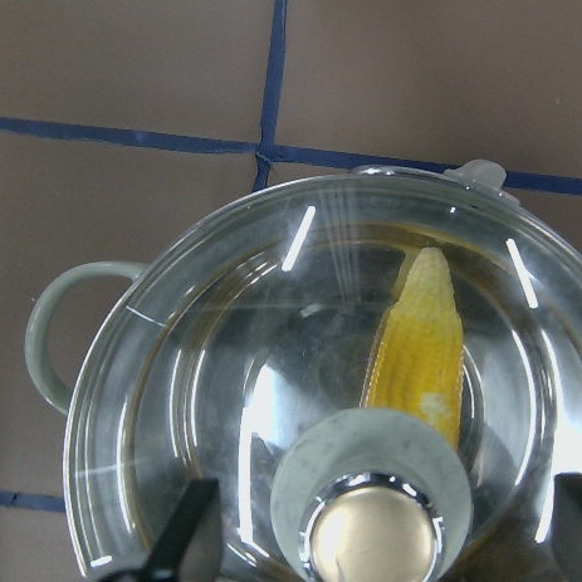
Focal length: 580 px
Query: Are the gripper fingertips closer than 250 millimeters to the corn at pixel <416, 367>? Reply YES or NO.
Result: YES.
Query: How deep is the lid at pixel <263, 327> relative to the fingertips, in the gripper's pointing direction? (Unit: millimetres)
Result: 155 millimeters.
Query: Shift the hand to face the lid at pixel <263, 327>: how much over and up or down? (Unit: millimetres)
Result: Left: 53 millimeters, then up: 15 millimeters.
